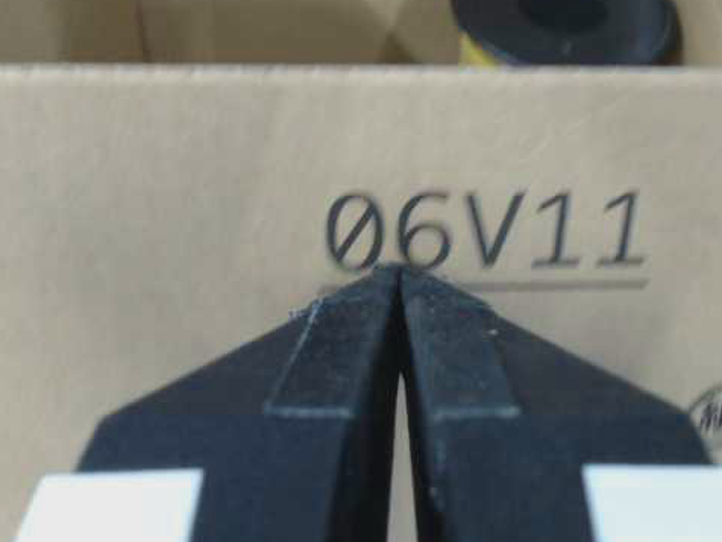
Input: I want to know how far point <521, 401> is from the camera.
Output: 10.0cm
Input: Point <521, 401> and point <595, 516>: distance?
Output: 2.2cm
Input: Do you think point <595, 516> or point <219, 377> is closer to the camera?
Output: point <595, 516>
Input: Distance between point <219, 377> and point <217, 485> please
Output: 2.5cm
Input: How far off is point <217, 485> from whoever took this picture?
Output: 8.4cm
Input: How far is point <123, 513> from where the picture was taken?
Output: 8.1cm
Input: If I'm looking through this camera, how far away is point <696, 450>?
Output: 8.7cm
